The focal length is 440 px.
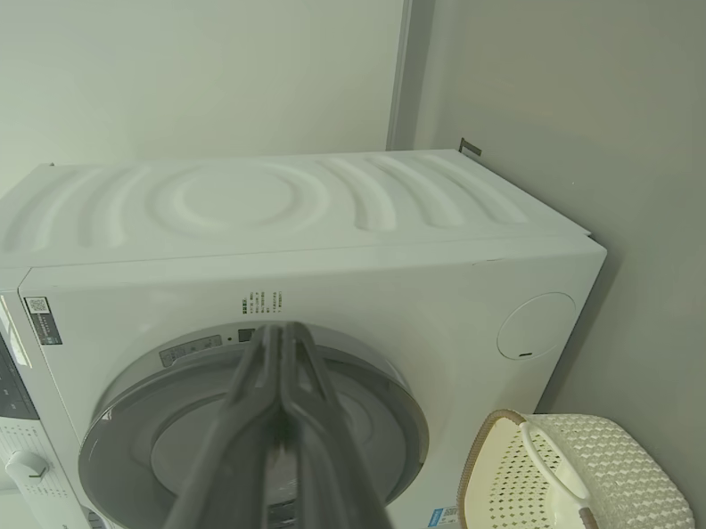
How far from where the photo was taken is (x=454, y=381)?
1.788ft

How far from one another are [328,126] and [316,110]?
4.2cm

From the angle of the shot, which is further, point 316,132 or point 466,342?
point 316,132

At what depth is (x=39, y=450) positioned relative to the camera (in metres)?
0.510

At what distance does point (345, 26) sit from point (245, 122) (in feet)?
0.937

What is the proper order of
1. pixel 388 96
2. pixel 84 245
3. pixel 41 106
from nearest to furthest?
pixel 84 245
pixel 41 106
pixel 388 96

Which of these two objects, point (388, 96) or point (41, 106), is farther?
point (388, 96)

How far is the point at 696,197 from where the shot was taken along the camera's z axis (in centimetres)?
43.3

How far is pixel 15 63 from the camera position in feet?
2.528

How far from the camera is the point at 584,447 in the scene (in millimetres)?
479

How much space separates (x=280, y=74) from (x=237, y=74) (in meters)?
0.092

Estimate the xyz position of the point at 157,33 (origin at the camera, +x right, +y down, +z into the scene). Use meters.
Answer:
(-0.384, -0.459, 0.841)

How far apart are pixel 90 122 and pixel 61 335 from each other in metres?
0.615

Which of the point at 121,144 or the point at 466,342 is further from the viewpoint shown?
the point at 121,144

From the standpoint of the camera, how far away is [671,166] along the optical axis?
45.1cm

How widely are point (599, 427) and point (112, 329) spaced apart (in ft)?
1.711

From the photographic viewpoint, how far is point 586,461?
0.465m

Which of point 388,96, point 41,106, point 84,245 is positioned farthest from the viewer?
point 388,96

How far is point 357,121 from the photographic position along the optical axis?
101.3 centimetres

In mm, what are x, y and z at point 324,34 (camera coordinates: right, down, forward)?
(-59, -481, 942)

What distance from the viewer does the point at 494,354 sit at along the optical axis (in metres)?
0.531

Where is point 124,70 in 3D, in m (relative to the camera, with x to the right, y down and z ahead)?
(-0.456, -0.391, 0.844)

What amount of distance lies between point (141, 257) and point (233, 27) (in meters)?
0.664
